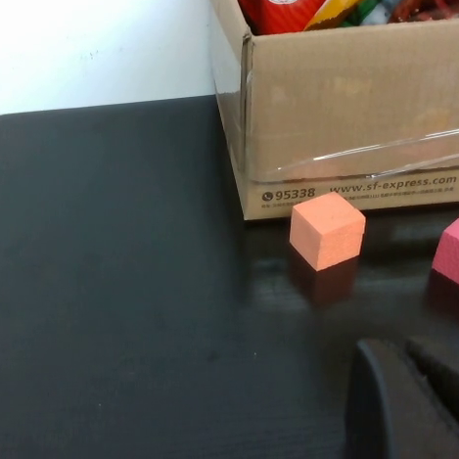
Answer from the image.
Operator: To grasp the orange block at (328, 226), what opening width is needed?
Robot: Probably around 5.5 centimeters.
